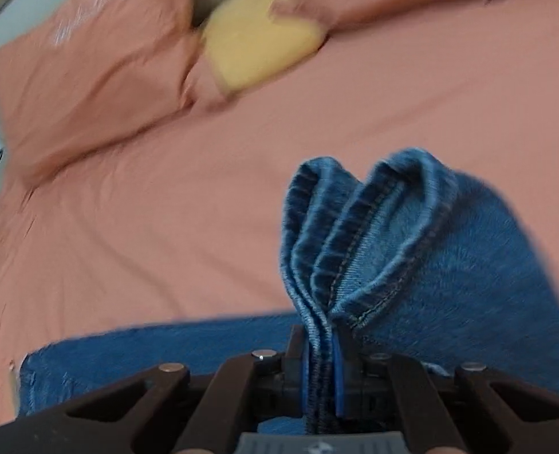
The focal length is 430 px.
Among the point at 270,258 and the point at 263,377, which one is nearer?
the point at 263,377

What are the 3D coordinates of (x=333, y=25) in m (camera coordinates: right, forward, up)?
(0.082, 0.643, 0.334)

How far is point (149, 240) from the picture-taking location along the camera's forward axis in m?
0.713

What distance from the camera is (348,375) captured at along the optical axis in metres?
0.094

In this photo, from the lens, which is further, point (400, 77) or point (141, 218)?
point (141, 218)

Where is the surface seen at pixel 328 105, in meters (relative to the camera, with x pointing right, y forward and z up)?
(0.072, 0.627, 0.187)

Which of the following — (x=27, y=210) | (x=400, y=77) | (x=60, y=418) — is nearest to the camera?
(x=60, y=418)

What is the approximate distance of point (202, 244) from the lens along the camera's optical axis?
645 mm

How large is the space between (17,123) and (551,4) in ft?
3.667

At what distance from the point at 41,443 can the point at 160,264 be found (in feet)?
2.111

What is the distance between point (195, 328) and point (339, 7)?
1.720 ft

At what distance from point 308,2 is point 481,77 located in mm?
317

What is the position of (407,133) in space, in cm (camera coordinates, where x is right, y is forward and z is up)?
(16.9, 53.9, 12.6)

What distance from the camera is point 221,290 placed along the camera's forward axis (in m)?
0.595

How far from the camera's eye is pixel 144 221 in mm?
740

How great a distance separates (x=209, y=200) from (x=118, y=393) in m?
0.606

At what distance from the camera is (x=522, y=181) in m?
0.425

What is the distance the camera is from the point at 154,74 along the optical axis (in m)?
0.692

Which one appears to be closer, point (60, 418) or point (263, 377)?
point (60, 418)

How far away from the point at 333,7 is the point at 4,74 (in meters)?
0.799

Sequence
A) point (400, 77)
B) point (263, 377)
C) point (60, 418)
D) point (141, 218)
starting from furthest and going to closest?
point (141, 218) > point (400, 77) > point (263, 377) > point (60, 418)

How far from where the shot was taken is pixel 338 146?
23.11 inches

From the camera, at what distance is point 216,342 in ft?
1.464
